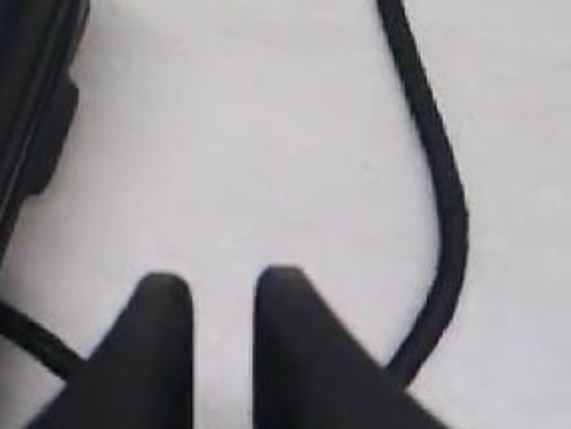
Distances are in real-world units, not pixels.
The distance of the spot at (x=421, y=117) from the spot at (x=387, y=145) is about 1cm.
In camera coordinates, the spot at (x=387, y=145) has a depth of 26cm.
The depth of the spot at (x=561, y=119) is 26cm.
